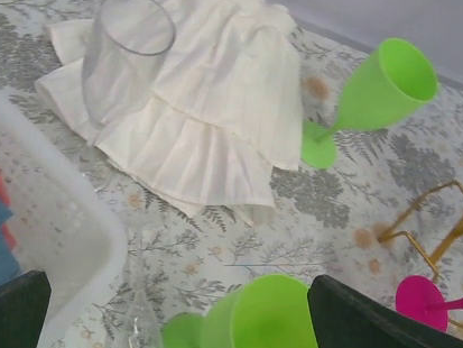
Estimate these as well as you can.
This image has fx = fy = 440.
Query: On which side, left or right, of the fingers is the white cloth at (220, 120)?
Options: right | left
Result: right
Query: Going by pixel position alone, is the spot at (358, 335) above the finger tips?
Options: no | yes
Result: no
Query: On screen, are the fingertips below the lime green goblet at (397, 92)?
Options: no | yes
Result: yes
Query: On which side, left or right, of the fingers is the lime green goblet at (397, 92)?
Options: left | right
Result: right
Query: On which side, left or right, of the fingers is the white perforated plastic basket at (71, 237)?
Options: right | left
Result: left
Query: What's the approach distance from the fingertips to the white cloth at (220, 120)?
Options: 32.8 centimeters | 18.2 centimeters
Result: 32.8 centimeters
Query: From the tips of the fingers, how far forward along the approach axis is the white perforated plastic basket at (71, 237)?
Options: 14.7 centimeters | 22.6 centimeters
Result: 14.7 centimeters
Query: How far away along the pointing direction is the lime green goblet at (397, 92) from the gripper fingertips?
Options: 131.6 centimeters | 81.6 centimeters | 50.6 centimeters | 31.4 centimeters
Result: 31.4 centimeters
